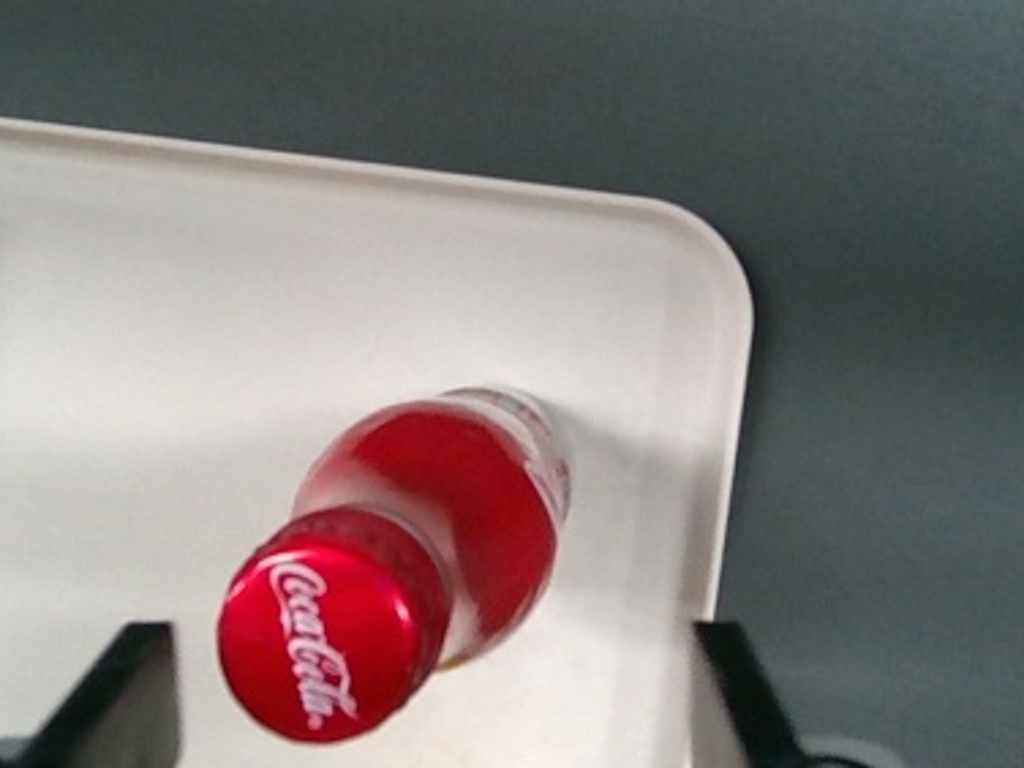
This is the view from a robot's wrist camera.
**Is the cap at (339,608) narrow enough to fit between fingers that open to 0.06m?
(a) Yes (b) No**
a

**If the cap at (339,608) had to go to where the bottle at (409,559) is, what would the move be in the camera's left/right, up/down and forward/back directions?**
Right 0.008m / up 0.005m / forward 0.005m

